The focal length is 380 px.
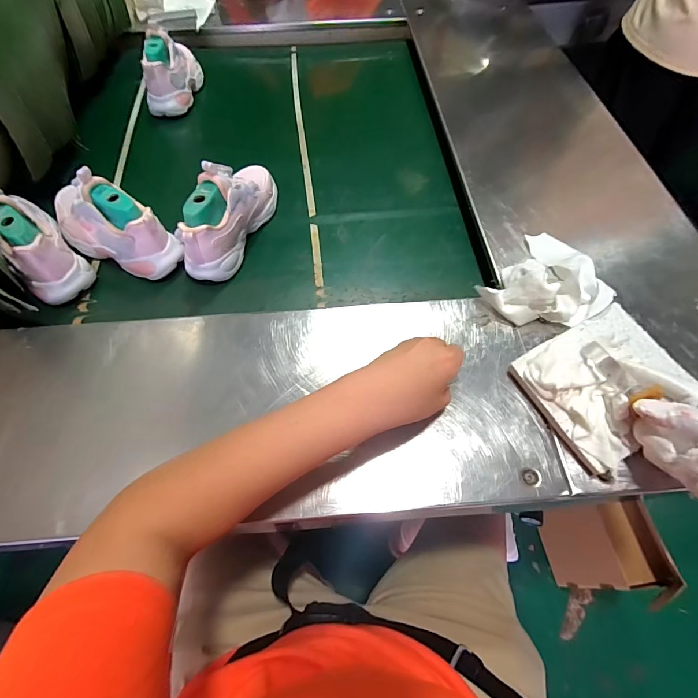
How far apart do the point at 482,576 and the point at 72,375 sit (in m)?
0.58

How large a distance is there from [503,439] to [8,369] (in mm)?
545

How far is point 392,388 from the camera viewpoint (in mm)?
313

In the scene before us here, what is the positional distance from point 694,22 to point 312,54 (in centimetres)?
75.4

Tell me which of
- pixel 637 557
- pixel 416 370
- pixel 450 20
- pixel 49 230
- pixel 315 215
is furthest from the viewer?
pixel 450 20

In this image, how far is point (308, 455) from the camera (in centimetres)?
30.1

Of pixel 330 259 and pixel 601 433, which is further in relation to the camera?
pixel 330 259

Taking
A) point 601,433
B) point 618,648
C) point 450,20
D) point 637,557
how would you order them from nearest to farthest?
point 601,433 < point 637,557 < point 618,648 < point 450,20

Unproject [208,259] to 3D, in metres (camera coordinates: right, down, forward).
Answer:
(-0.181, -0.116, 0.489)

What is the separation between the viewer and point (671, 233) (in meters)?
0.51

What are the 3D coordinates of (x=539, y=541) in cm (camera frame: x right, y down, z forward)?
(50.7, 51.2, 100.3)

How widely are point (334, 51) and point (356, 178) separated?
46.1cm

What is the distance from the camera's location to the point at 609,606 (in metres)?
0.90

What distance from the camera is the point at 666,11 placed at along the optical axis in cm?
74.2

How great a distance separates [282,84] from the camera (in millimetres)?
833

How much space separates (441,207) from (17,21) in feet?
2.09

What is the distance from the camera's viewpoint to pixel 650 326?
1.433 ft

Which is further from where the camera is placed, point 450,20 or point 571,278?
point 450,20

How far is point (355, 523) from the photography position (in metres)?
0.97

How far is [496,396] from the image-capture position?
401 millimetres

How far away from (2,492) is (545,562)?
44.18 inches

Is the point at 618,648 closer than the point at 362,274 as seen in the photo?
No

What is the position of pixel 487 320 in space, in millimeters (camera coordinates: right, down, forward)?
(164, -33, 447)
